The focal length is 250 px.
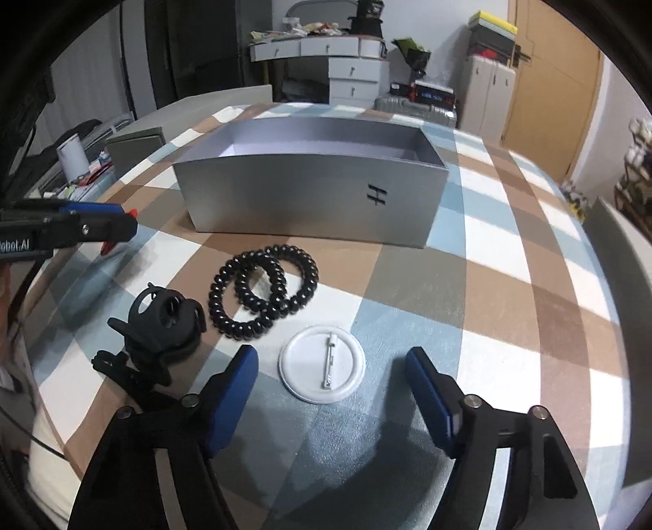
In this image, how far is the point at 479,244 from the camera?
7.12 inches

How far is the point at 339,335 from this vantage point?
12.9 cm

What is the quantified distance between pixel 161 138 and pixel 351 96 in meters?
1.450

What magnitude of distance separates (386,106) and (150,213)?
54.24 inches

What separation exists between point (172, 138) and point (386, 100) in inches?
47.38

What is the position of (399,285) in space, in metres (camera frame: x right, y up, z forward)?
(0.042, -0.001, 0.153)

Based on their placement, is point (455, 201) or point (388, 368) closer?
point (388, 368)

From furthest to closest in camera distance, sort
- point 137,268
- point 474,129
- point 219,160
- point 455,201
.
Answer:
point 474,129
point 455,201
point 137,268
point 219,160

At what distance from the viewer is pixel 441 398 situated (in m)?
0.074

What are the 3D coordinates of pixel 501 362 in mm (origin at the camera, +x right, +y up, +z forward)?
(99, -47, 118)

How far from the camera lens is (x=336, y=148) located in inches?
8.28

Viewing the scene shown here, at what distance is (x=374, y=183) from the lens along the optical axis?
0.456 feet

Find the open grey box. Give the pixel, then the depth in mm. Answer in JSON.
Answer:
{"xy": [310, 200], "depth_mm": 153}

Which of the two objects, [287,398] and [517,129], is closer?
[287,398]

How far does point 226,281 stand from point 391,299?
102mm

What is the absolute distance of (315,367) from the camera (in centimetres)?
11.9

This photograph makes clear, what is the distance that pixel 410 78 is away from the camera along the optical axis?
1319mm

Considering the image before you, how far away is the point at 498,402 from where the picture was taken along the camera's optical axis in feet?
0.341
